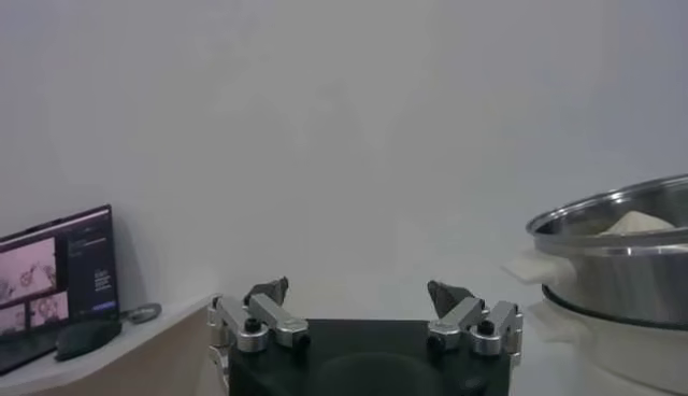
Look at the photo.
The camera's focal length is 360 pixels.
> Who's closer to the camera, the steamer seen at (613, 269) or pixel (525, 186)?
steamer seen at (613, 269)
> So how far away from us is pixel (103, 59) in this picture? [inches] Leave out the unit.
33.2
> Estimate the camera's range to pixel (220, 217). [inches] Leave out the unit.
31.5
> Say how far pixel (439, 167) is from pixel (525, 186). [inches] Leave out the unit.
6.6
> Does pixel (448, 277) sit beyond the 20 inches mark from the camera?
Yes.
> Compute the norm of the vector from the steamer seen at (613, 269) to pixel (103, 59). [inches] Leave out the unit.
41.4
